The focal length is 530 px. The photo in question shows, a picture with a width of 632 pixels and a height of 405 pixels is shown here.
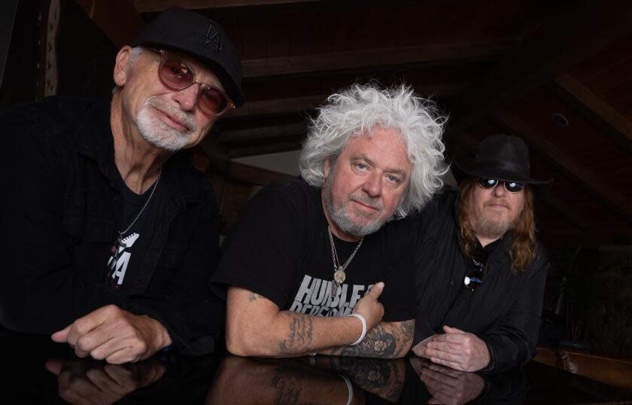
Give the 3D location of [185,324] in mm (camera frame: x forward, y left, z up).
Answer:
(1551, 380, -356)

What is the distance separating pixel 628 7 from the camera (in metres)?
3.78

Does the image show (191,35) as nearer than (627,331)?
Yes

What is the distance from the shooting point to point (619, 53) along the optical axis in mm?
4648

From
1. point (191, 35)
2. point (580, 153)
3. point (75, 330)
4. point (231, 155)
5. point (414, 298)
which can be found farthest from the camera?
point (231, 155)

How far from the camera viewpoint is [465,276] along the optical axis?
8.38 ft

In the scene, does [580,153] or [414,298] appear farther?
[580,153]

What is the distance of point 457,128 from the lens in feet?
24.7

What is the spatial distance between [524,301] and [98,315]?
196 centimetres

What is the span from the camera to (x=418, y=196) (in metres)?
2.22

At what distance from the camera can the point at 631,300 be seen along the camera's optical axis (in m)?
7.00

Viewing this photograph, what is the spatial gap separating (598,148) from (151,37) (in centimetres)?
606

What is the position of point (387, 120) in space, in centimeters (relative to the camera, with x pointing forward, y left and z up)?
(199, -27, 31)

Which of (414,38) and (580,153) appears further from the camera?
(580,153)

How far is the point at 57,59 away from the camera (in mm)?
2195

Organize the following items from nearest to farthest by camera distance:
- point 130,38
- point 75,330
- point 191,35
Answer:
point 75,330, point 191,35, point 130,38

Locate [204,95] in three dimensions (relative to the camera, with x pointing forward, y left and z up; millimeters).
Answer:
(1697, 356, 339)

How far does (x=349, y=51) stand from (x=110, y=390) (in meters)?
4.36

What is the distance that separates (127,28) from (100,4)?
12.2 inches

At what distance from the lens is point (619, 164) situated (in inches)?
246

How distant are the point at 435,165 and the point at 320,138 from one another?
483 millimetres

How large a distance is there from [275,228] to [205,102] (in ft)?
1.53

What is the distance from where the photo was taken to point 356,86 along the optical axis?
2217 mm
